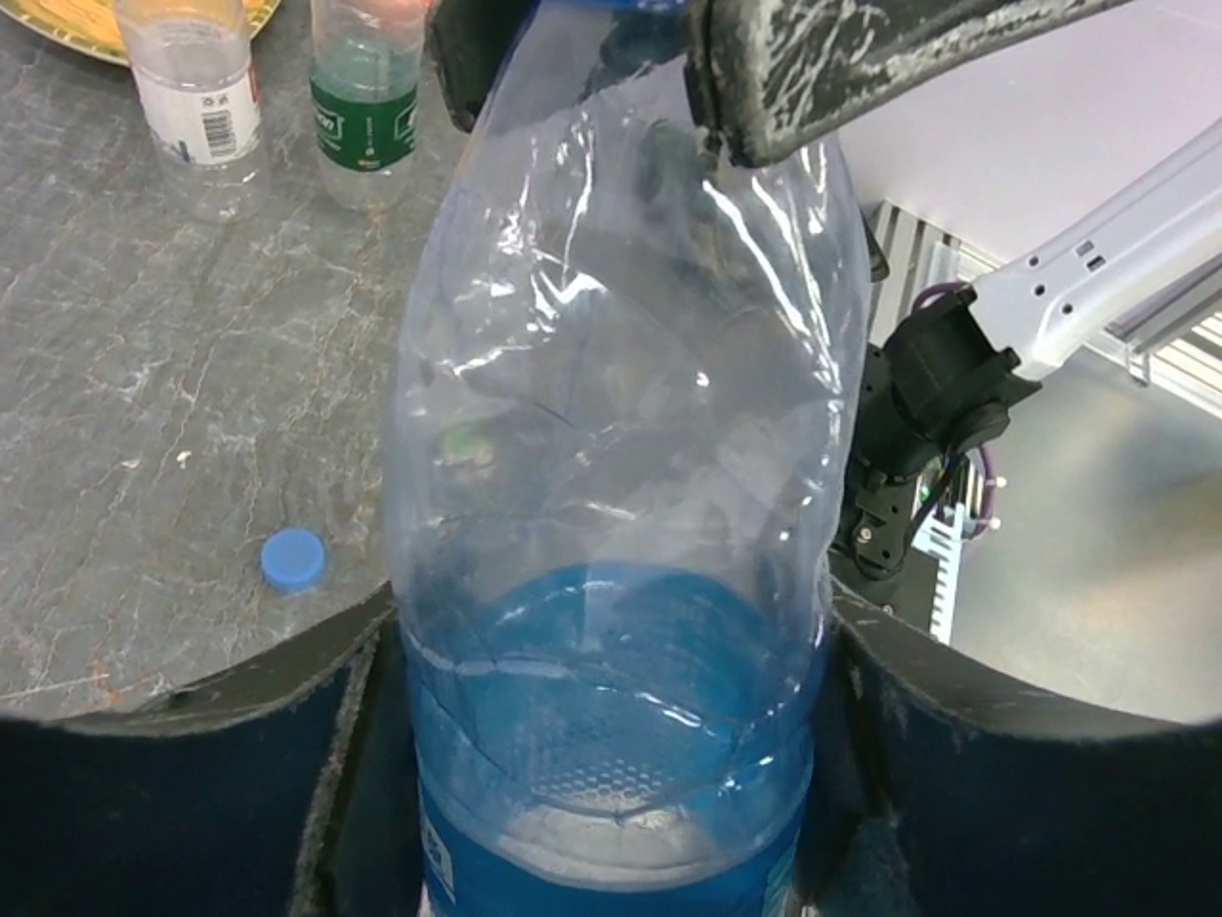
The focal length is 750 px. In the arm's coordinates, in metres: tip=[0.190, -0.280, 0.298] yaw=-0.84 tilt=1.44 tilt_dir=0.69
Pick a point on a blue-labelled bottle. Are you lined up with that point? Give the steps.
Blue-labelled bottle: at (634, 339)
Spot straight below the gripper: (613, 554)
Offset right in the image ≈ -0.017 m, ignoring height (the point only appears right of the landing spot because of the viewpoint)
Offset up in the image ≈ -0.008 m, ignoring height (the point only appears above the landing spot because of the viewpoint)
Image right, in the arm's axes = (cos(yaw), sin(yaw)) = (cos(-0.84), sin(-0.84)) = (0.667, -0.745)
Image up, in the arm's axes = (-sin(yaw), cos(yaw)) = (0.745, 0.667)
Move = offset right × image right + offset up × image up = -0.017 × (0.667, -0.745) + (-0.008) × (0.745, 0.667) = (-0.017, 0.007) m
Goal = tip + move = (0.190, -0.280) + (-0.017, 0.007) = (0.173, -0.273) m
Length of the move = √((-0.017)² + 0.007²) = 0.018 m
Lined up (within 0.02 m)? 0.018 < 0.02, so yes
